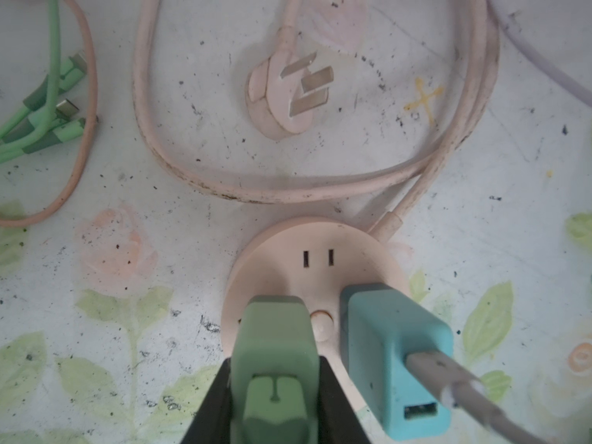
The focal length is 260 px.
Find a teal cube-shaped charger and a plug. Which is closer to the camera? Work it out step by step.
Teal cube-shaped charger: at (389, 328), depth ≈ 9.3 cm
Plug: at (285, 91), depth ≈ 12.2 cm
Depths: 9.3 < 12.2
Answer: teal cube-shaped charger
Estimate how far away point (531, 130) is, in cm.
16.4
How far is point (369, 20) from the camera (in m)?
0.15
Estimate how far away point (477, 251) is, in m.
0.17
